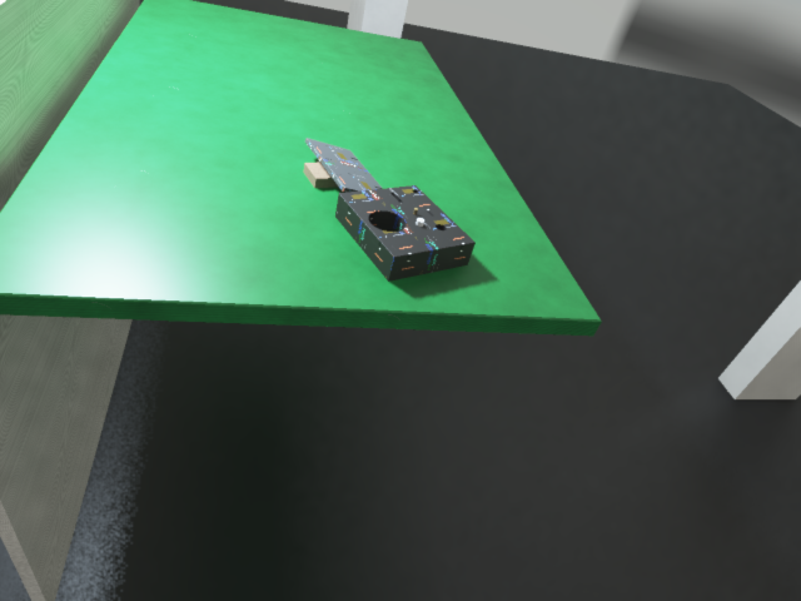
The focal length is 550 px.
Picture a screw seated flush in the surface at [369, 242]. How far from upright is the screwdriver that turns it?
Approximately 89°.
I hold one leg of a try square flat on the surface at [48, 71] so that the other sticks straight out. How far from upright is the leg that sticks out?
Approximately 90°.
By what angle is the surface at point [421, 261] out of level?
Approximately 90°.
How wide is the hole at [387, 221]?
Approximately 5.1 cm.
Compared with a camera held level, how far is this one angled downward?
Approximately 38°.
